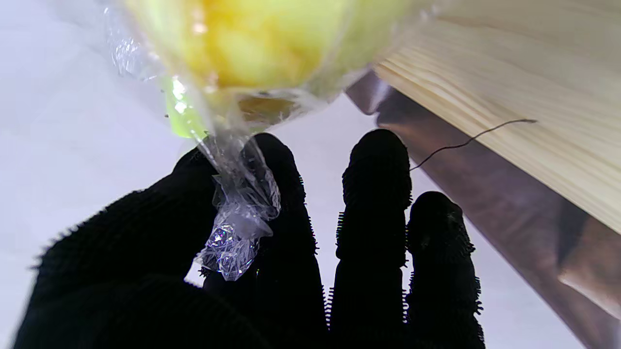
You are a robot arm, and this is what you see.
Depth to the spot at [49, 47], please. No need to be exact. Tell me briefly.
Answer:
The spot at [49, 47] sits about 13 inches away.
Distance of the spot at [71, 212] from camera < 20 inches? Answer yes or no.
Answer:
Yes.
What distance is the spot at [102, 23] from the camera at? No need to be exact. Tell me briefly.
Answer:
Looks like 13 inches.
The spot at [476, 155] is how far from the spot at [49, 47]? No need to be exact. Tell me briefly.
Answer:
It's about 22 inches.
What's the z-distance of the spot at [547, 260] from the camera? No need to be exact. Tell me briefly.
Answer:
12 inches.
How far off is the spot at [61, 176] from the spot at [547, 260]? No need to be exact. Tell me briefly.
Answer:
I'd say 24 inches.
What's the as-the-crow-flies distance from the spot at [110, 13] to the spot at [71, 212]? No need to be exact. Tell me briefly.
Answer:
Roughly 10 inches in a straight line.
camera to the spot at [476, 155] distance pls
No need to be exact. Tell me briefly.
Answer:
The depth is 12 inches.
